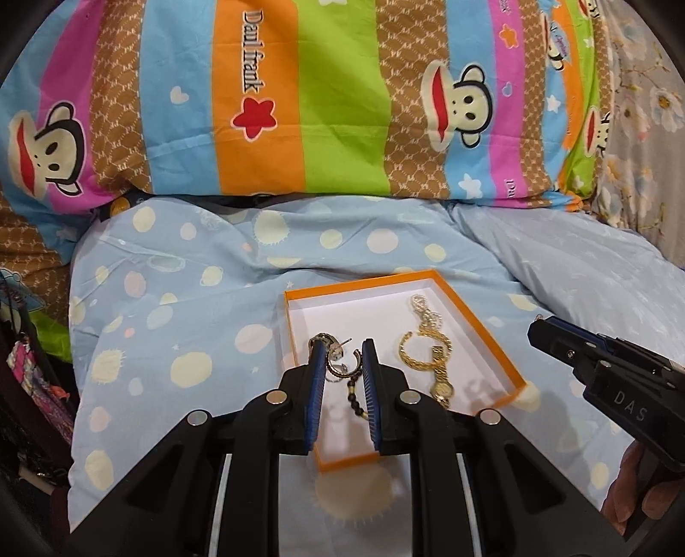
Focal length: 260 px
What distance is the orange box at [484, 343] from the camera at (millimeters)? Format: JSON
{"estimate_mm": 260}

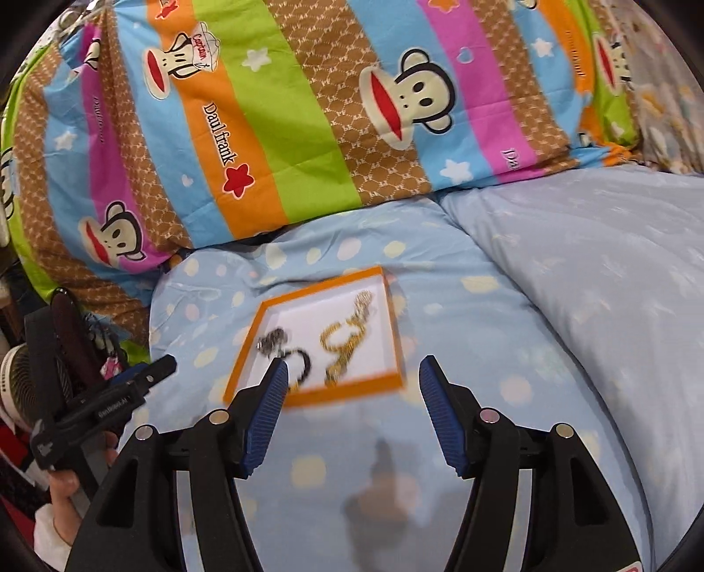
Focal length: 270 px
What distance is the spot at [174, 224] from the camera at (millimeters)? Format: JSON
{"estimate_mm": 535}

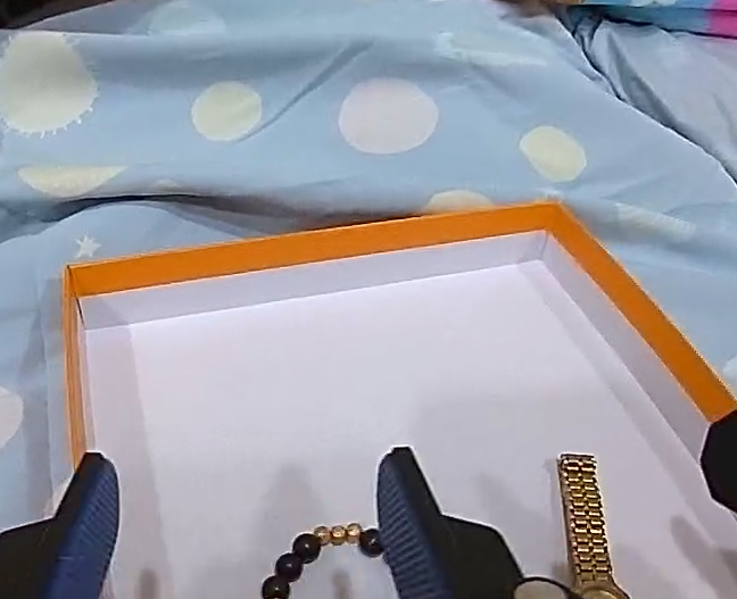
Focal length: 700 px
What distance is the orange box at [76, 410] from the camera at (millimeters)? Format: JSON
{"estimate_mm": 192}

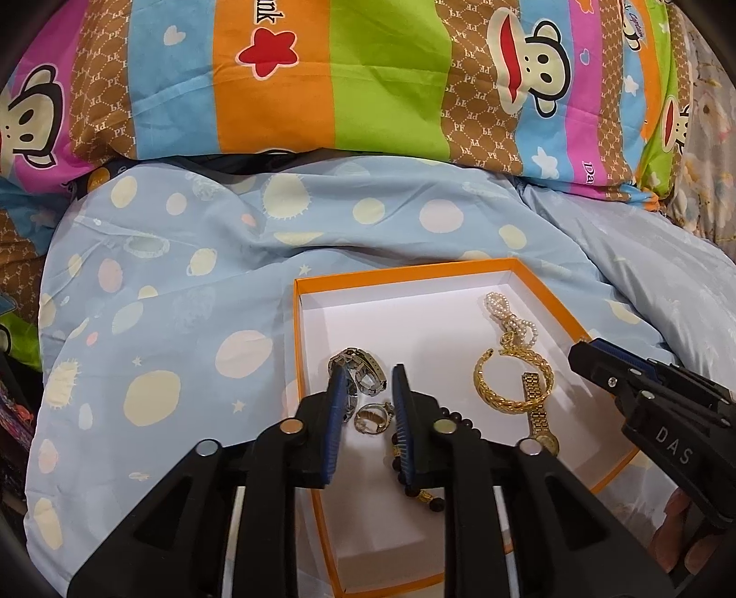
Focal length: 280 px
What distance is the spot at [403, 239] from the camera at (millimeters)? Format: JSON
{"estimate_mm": 240}

